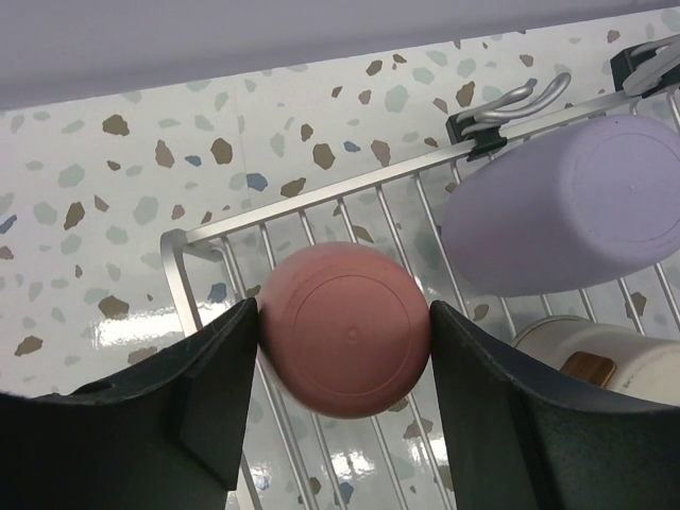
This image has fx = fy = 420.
What's the z-distance of the surface at x=287, y=469 from the camera, in centimeters?
The camera is separated from the surface at x=287, y=469 by 27.6 centimeters.

What's the z-distance of the surface at x=250, y=51 from the camera, in centimeters?
The camera is separated from the surface at x=250, y=51 by 29.0 centimeters.

What's the z-distance of the surface at x=222, y=98 from the camera, in centimeters?
The camera is separated from the surface at x=222, y=98 by 29.4 centimeters.

